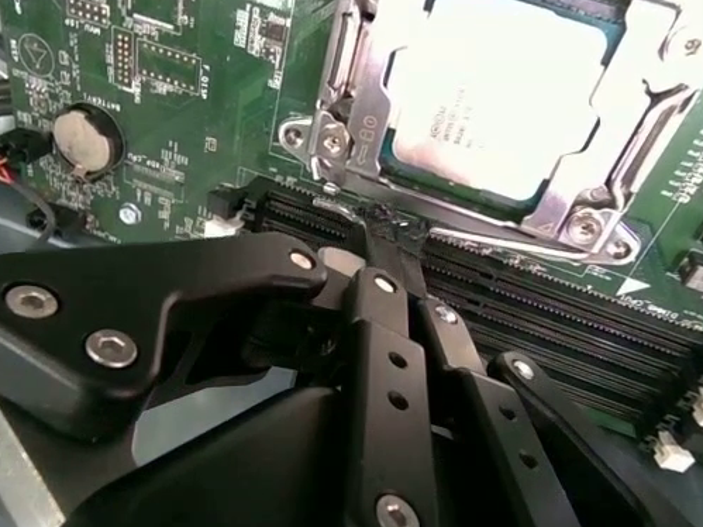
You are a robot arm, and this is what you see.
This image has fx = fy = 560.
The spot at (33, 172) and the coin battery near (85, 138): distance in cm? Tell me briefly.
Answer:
Somewhere around 3.7 centimeters.
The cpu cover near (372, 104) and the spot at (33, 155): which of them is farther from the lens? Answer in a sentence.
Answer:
The spot at (33, 155) is further away.
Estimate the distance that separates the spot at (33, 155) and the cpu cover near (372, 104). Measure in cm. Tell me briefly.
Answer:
approx 11.4 centimeters
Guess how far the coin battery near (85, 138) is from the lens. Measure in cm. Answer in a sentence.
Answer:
The depth is 17.2 centimeters.
